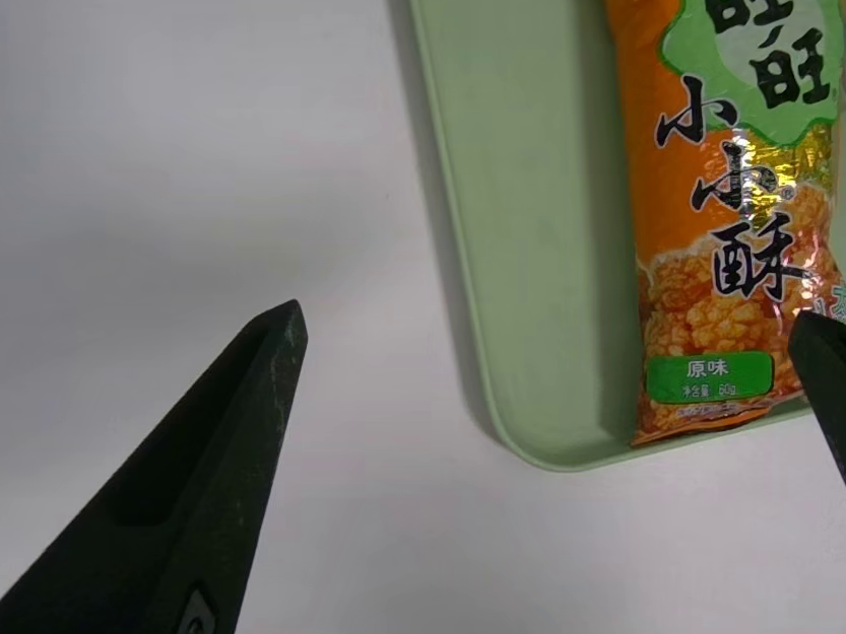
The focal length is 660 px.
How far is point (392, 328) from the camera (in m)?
0.253
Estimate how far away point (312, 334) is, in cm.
24.8
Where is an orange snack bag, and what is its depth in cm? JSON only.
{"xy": [727, 41], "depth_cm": 22.0}
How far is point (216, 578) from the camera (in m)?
0.082
